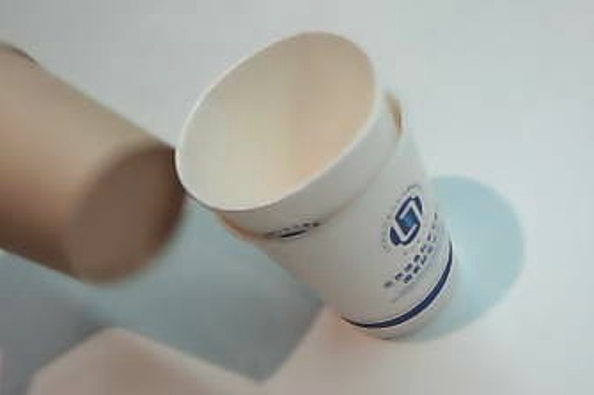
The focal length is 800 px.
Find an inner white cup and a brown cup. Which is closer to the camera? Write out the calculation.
Inner white cup: at (293, 130), depth ≈ 29.3 cm
Brown cup: at (4, 156), depth ≈ 26.0 cm
Compare the depths: 26.0 < 29.3
Answer: brown cup
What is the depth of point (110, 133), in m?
0.26
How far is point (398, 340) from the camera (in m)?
0.31
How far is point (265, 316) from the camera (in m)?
0.35
